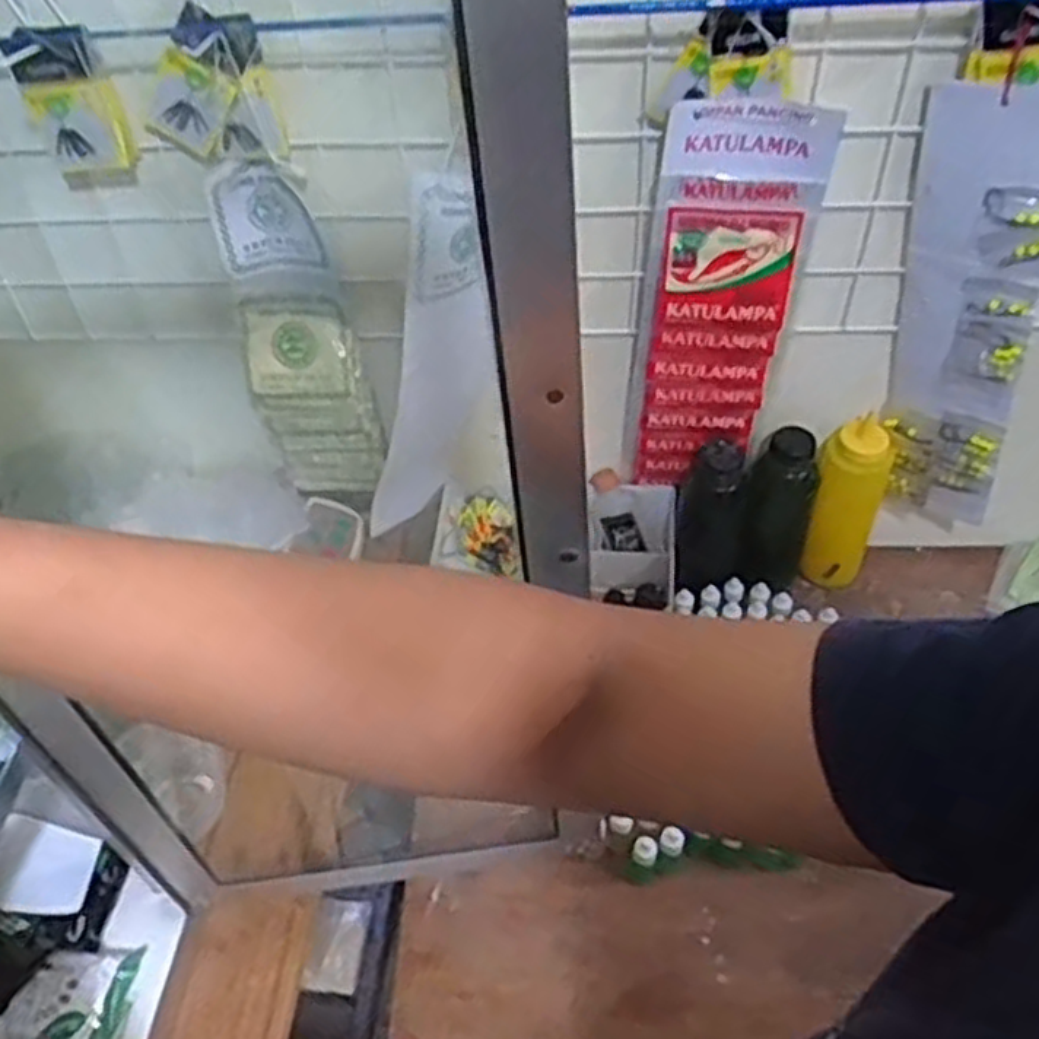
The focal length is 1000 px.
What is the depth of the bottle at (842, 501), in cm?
95.6
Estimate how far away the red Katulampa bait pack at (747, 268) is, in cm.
81.0
